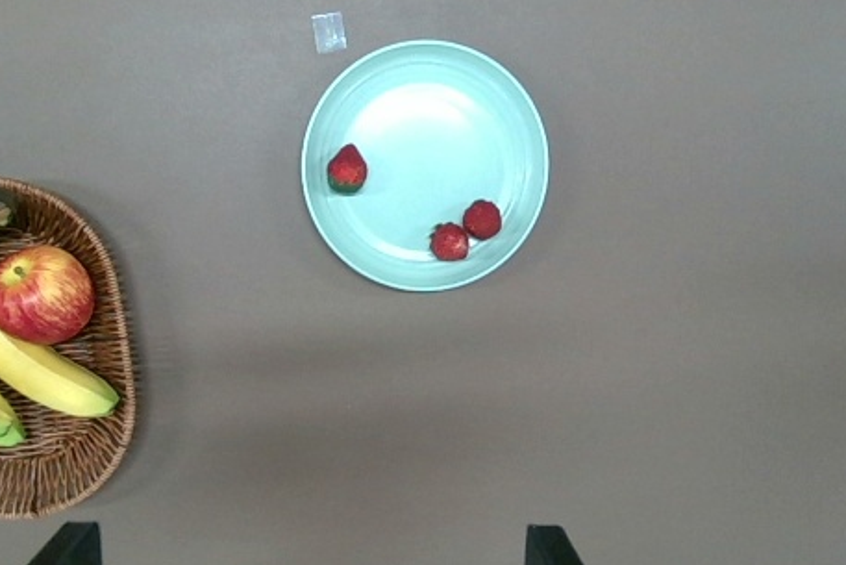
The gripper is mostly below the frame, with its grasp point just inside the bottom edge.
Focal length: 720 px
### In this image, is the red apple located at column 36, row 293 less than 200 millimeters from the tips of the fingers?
No.

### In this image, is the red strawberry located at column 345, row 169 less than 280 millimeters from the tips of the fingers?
No.

